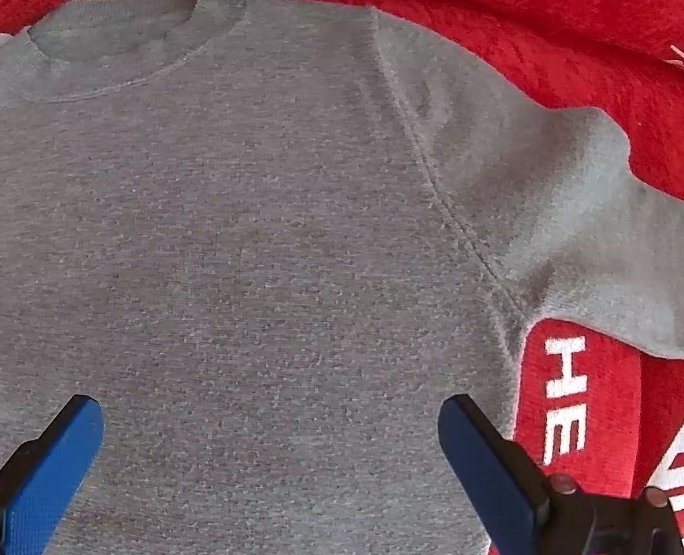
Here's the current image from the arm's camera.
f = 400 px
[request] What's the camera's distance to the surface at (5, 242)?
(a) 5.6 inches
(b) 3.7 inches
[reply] (a)
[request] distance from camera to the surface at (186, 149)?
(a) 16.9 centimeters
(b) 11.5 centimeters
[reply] (a)
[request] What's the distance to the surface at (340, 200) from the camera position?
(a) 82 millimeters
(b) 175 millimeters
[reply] (b)
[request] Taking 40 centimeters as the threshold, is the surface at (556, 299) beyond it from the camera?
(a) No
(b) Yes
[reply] (a)
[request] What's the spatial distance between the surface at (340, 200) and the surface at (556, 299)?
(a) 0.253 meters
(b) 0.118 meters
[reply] (b)
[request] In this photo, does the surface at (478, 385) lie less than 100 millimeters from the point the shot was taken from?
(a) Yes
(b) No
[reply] (b)
